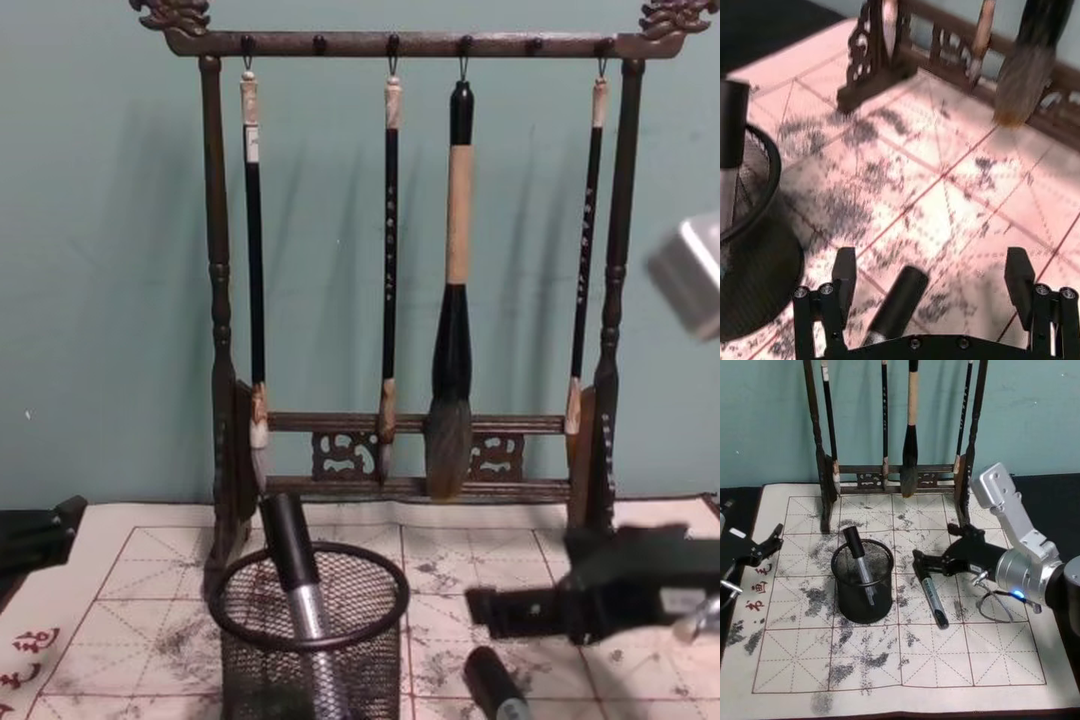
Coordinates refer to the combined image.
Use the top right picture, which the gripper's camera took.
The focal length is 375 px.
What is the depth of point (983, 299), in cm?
23.4
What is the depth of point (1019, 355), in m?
0.102
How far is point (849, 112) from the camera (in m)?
0.352
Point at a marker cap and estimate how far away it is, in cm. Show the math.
Position in the image: (895, 303)
Edges: (883, 335), (917, 269)
Size in the image = √((917 − 883)² + (335 − 269)²) = 74 px
Actual size ≈ 4.3 cm
Distance from the camera = focal length × actual size ÷ size in the image = 375 × 4.3 ÷ 74 = 21.8 cm
